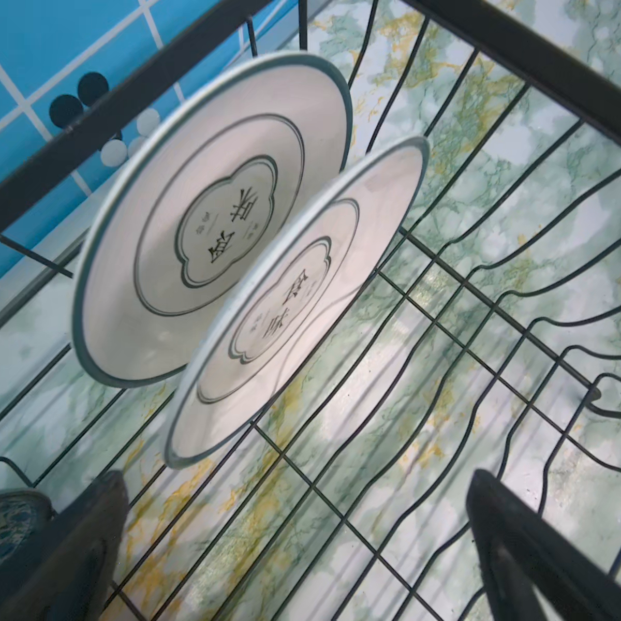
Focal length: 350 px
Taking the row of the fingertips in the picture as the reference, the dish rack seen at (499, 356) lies above it.
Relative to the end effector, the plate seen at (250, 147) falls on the left.
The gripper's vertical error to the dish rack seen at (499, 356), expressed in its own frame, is 74 mm down.
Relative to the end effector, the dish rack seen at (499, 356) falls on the right.
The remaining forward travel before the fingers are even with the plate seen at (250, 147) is 105 mm.
